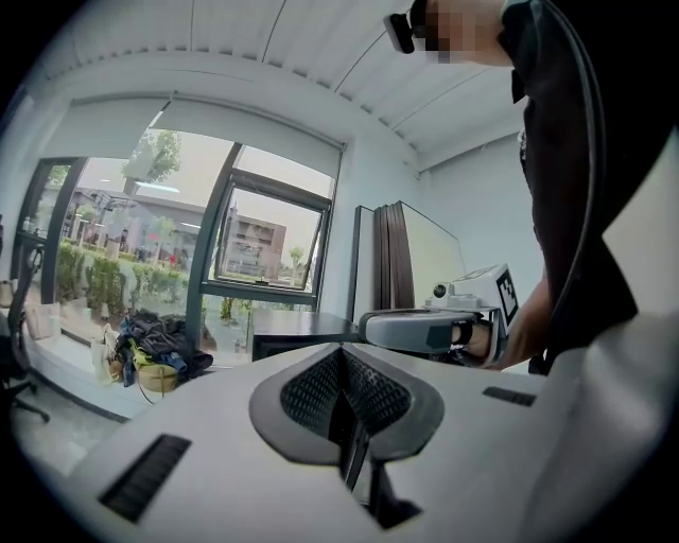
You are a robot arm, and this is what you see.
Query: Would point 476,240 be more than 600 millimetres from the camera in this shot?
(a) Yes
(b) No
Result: (a)
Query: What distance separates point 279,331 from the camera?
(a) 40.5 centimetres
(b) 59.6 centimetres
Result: (a)
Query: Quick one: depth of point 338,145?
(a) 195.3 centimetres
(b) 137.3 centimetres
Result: (b)
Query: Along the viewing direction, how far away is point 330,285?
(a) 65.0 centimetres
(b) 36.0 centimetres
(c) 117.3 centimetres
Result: (c)
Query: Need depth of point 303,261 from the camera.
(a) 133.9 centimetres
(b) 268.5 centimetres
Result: (a)
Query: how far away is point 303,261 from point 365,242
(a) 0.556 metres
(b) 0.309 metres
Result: (a)
